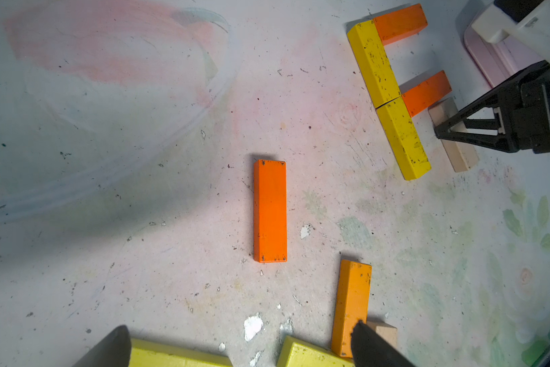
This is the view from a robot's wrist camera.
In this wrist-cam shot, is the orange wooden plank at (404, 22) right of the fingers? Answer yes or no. Yes
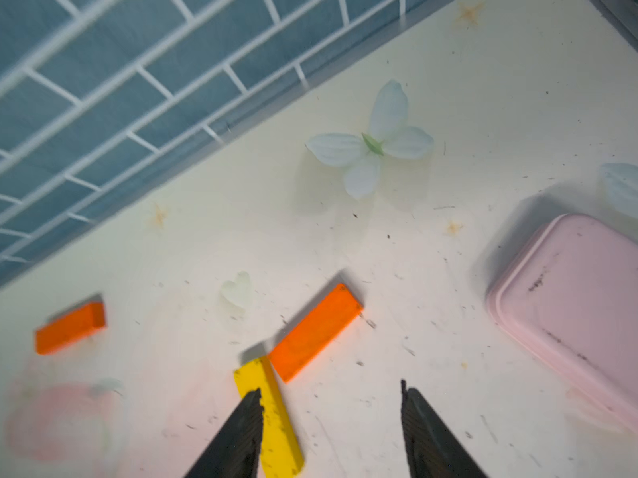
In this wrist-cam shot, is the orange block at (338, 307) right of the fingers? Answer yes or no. Yes
